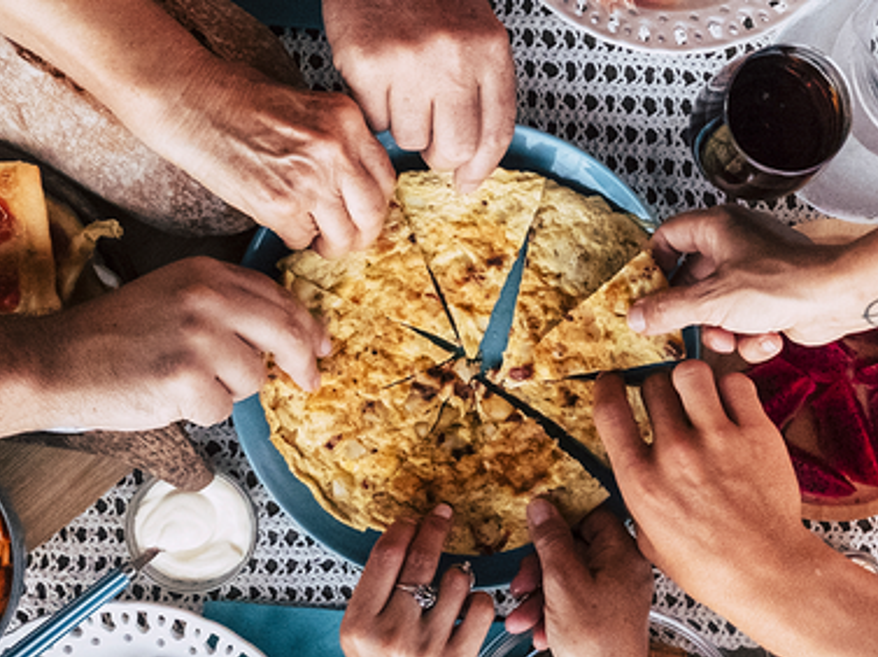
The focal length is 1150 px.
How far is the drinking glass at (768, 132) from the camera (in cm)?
69.8
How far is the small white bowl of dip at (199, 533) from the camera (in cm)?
80.0
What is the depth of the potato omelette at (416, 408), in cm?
75.9
